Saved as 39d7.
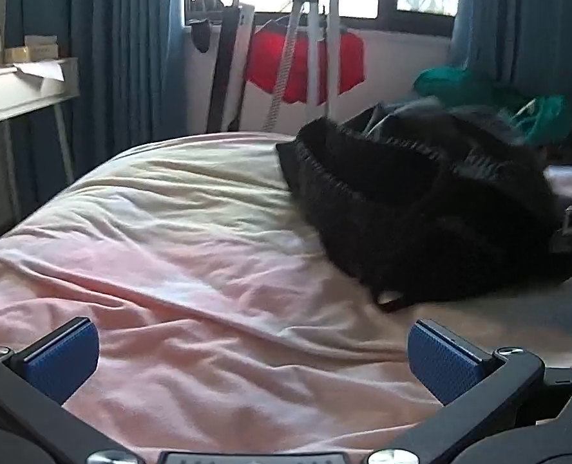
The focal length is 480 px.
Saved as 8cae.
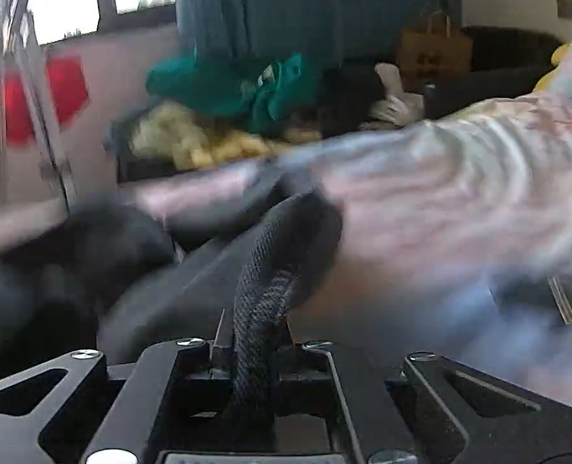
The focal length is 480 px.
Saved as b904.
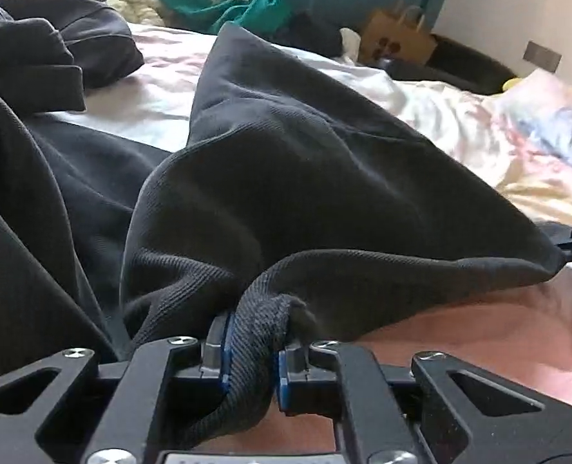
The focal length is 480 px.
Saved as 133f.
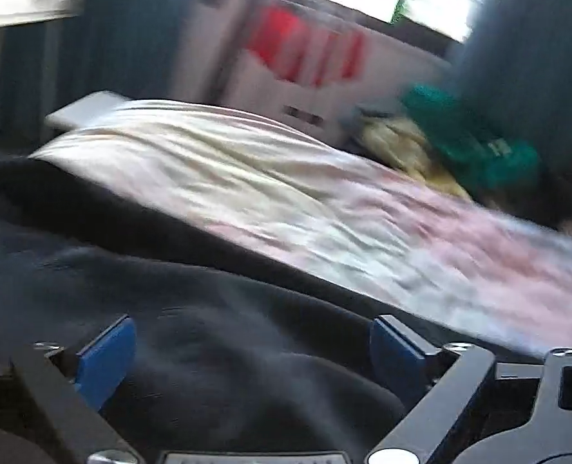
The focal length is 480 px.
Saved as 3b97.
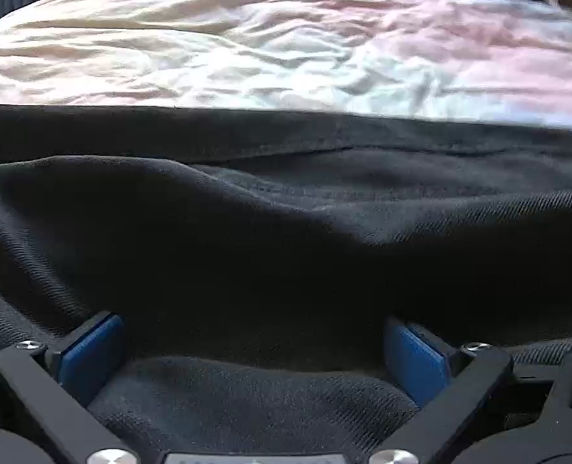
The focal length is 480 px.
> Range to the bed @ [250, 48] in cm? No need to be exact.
47 cm
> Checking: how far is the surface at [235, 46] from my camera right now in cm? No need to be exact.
46 cm
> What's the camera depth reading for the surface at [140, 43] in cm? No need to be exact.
43 cm
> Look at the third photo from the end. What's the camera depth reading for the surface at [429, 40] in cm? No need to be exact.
179 cm
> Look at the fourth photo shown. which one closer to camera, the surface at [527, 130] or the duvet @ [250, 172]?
the duvet @ [250, 172]
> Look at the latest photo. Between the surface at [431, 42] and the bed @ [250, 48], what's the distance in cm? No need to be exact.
22 cm
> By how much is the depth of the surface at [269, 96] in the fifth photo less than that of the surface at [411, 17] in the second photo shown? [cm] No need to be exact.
150 cm
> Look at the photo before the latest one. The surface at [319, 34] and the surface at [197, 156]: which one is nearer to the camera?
the surface at [197, 156]
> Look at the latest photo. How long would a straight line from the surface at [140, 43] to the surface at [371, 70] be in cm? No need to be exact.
23 cm
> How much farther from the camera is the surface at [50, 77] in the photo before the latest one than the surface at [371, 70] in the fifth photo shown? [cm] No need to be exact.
131 cm
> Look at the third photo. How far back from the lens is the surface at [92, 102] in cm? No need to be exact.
44 cm
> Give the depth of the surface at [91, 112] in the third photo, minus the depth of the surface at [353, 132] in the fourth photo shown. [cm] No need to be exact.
-126 cm
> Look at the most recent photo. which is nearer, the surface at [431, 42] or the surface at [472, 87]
the surface at [472, 87]
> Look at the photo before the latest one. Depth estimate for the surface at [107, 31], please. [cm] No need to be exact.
171 cm
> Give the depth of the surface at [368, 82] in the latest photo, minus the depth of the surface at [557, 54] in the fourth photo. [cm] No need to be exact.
-121 cm
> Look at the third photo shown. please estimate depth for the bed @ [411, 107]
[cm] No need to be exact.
84 cm
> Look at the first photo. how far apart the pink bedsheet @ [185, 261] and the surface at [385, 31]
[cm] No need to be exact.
169 cm
